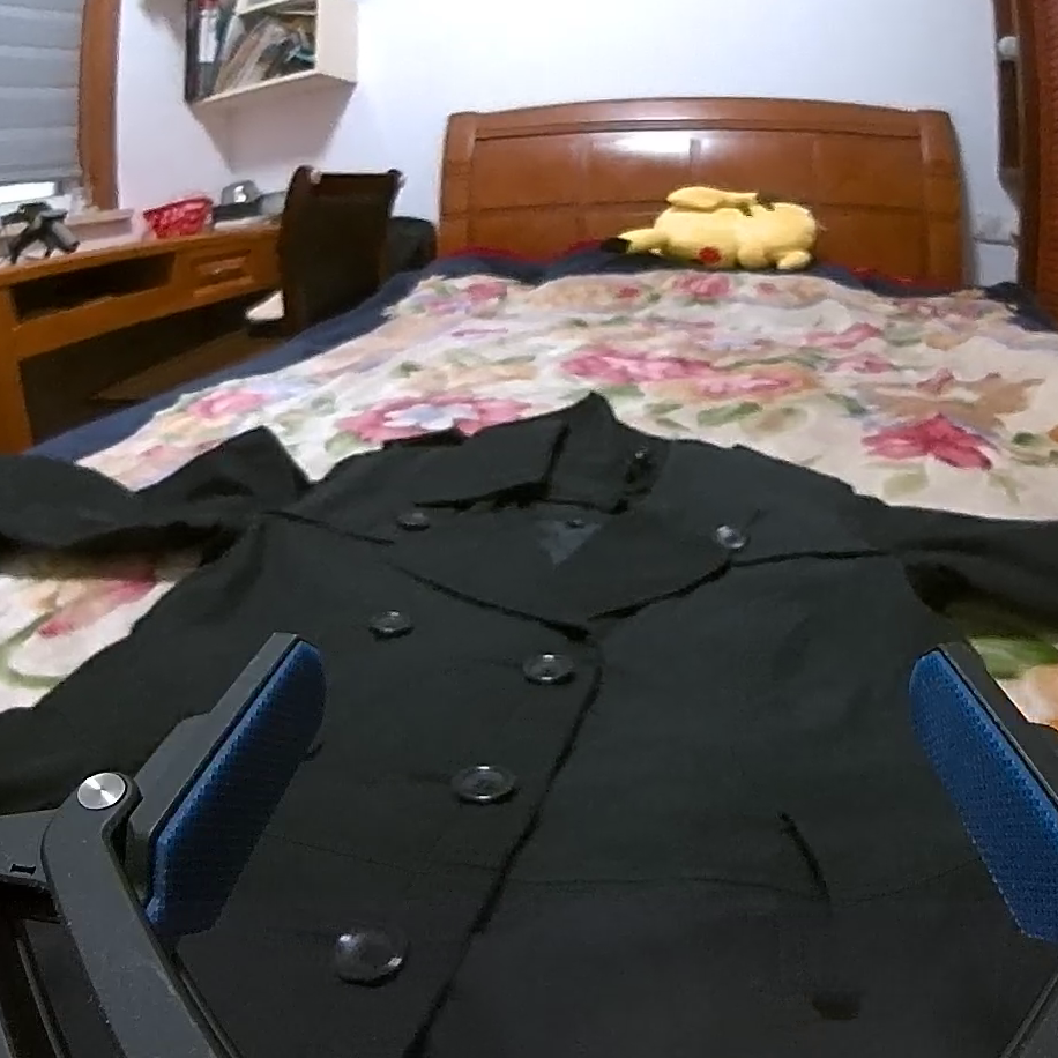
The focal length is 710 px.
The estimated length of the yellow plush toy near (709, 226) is 0.381 m.
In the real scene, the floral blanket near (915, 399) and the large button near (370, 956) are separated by 0.763 m, point to point.
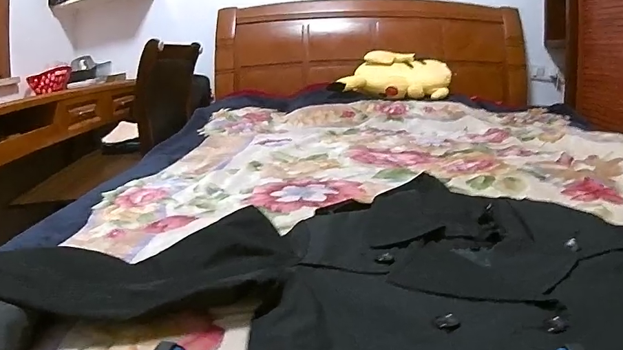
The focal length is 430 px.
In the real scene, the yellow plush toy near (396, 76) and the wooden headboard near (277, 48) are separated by 0.573 m, point to point.
